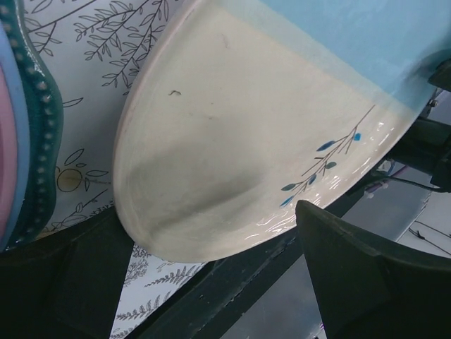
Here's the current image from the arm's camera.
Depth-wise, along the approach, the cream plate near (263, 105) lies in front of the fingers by 4 cm.
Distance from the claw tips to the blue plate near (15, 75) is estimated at 10 cm.
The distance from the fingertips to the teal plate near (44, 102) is 9 cm.
